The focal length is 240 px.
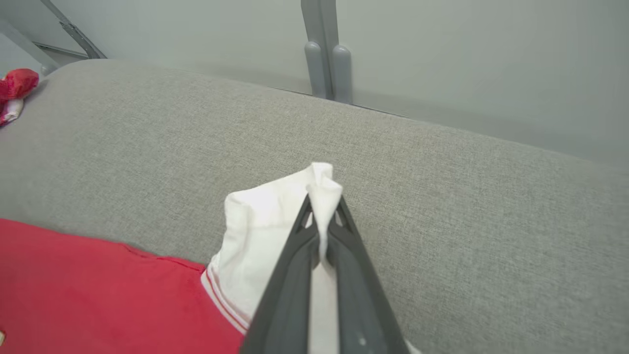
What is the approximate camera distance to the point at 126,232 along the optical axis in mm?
209

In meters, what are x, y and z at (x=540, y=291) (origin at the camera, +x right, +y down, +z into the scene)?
(0.153, 0.077, 0.152)

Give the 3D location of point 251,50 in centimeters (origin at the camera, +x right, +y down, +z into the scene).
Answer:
(-15.2, -31.8, 60.7)

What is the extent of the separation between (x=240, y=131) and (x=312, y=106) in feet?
0.27

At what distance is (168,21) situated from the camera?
0.64 metres

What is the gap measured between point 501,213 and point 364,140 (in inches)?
4.97

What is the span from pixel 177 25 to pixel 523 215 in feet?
2.70

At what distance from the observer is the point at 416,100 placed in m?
0.53

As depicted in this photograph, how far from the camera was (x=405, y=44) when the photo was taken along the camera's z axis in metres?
0.43

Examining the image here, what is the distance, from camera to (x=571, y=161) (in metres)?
0.20

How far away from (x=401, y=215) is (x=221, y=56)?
691 millimetres

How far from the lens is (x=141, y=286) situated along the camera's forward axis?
0.17 m

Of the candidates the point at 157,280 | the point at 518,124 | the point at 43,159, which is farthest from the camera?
the point at 518,124

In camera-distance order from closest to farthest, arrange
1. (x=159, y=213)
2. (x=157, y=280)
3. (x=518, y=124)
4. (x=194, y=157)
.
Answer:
1. (x=157, y=280)
2. (x=159, y=213)
3. (x=194, y=157)
4. (x=518, y=124)

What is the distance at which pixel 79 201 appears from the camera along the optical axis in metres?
0.23

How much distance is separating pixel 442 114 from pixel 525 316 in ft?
1.54

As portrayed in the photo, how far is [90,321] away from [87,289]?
0.080 feet

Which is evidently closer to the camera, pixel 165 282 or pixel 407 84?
pixel 165 282

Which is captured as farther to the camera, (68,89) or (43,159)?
(68,89)

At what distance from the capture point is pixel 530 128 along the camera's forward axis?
462mm

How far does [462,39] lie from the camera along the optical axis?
384 mm

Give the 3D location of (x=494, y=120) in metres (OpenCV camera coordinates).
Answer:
(0.376, -0.114, 0.485)

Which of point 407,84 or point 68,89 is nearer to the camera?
point 68,89
